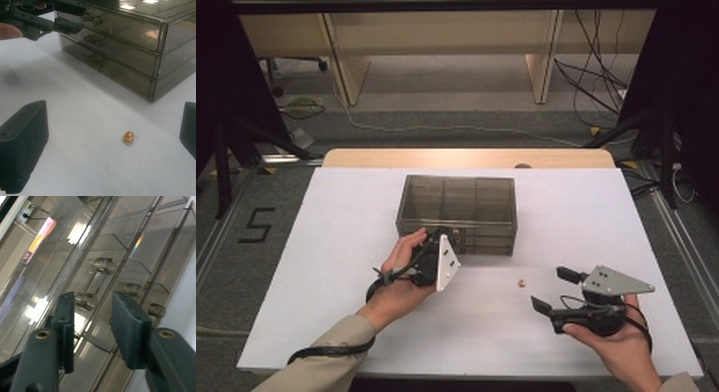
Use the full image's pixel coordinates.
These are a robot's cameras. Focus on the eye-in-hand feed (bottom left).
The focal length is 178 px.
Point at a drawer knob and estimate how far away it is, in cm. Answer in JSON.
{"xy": [86, 300], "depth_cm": 9.6}
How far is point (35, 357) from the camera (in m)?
0.058
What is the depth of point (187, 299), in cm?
15.4
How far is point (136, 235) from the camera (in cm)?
12.9
